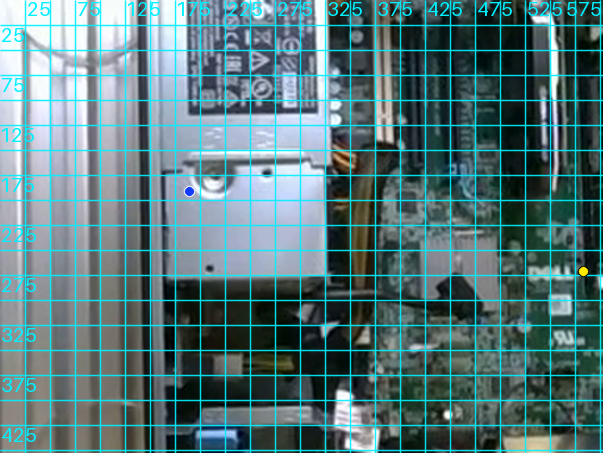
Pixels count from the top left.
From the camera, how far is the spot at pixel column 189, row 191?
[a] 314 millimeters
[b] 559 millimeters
[a] 314 millimeters
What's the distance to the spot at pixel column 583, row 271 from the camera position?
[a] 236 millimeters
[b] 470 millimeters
[b] 470 millimeters
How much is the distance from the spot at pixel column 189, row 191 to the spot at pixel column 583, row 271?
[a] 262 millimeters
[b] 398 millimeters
[a] 262 millimeters
